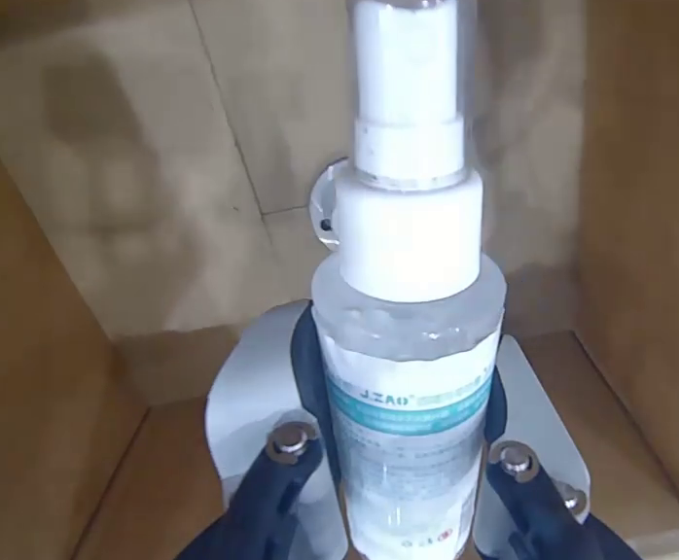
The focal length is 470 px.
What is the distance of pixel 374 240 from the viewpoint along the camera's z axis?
0.305 ft

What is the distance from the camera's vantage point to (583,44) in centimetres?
22.0

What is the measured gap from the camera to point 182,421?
301 millimetres

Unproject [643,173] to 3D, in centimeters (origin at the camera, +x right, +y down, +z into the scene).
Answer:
(12.5, -4.5, 18.2)

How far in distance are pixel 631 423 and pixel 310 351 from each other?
7.36 inches

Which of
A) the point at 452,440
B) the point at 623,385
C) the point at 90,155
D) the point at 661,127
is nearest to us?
the point at 452,440

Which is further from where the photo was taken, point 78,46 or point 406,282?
point 78,46

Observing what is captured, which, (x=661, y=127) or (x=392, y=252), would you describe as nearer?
(x=392, y=252)

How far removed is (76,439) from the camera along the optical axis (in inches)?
9.96

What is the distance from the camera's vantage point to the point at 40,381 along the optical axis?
9.54 inches

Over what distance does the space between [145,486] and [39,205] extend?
160 mm

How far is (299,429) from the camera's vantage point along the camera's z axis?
9.4cm

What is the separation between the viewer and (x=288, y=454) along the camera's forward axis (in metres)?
0.089

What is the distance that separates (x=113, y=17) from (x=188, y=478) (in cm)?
22.6

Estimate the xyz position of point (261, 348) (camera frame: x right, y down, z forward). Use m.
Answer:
(-0.019, 0.017, 0.115)

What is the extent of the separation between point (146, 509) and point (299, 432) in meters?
0.198

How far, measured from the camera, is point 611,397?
0.228 m

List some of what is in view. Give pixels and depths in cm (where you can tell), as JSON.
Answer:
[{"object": "box floor", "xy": [126, 151], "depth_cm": 25.6}, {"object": "clear spray bottle", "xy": [410, 249]}]
